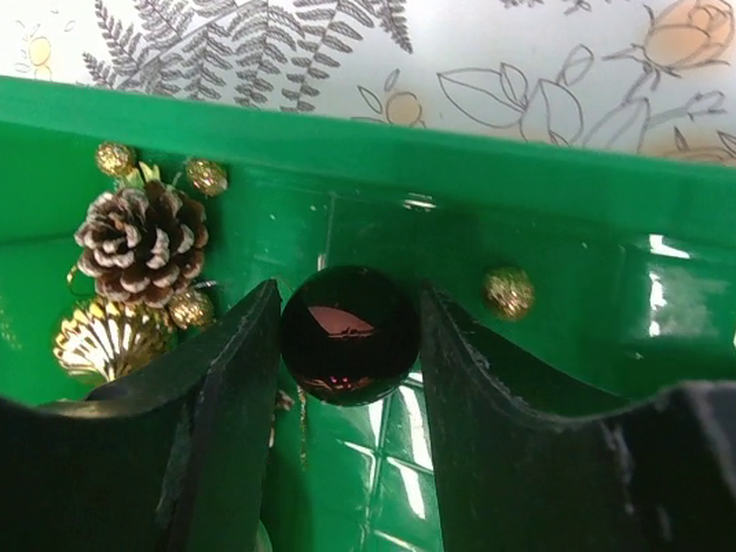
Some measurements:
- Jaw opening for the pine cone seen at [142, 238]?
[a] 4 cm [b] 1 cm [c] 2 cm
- a
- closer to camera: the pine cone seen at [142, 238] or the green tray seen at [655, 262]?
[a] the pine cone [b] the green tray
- b
